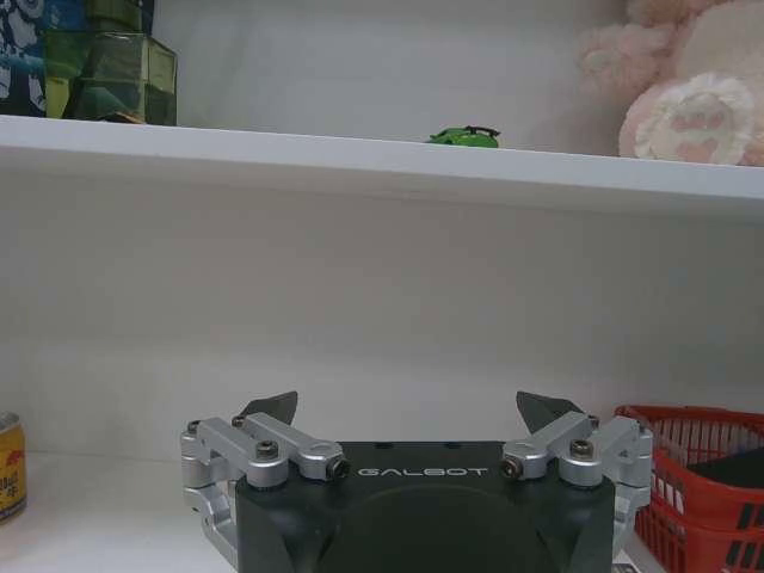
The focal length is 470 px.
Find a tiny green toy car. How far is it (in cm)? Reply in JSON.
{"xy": [464, 136], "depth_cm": 32.7}
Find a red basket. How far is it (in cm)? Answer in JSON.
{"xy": [698, 481], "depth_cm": 37.3}
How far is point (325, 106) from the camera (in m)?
0.50
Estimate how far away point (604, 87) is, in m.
0.41
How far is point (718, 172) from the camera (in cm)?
27.1
